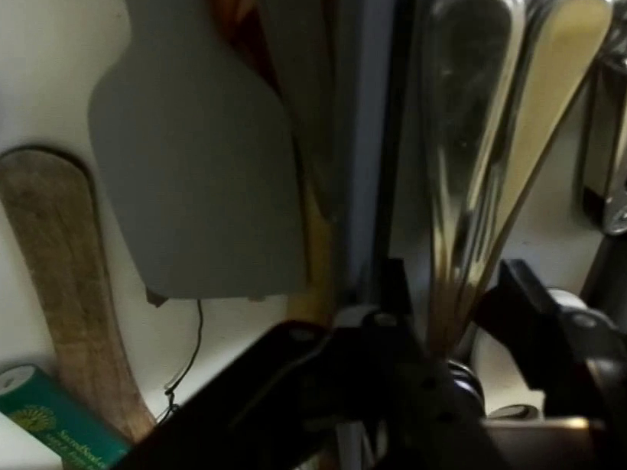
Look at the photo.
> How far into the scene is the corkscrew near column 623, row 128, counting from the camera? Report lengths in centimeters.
15.3
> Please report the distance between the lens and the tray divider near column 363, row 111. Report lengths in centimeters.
13.4
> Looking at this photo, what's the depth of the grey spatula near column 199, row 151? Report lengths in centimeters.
15.8
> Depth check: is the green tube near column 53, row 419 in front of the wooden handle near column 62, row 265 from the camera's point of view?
Nope
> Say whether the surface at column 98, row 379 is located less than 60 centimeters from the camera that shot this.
Yep
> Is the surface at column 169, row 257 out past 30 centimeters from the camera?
Nope
